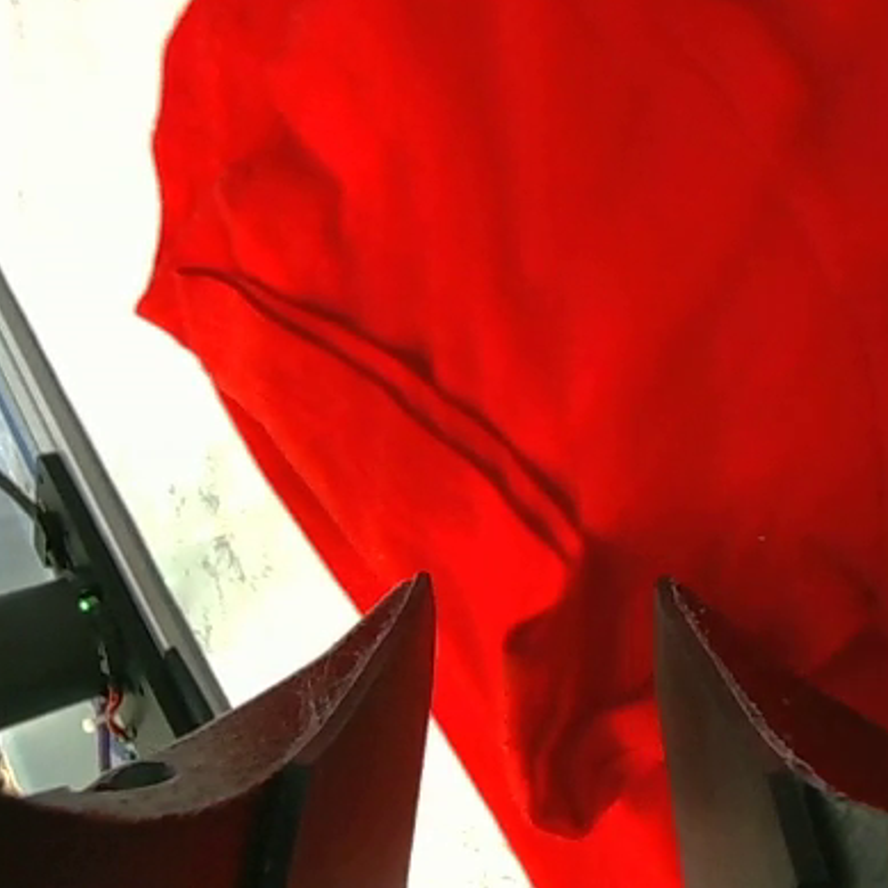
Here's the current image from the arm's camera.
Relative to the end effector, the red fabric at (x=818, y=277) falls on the right.
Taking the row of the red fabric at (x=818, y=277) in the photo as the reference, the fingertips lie below it.
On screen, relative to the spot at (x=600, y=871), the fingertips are higher.
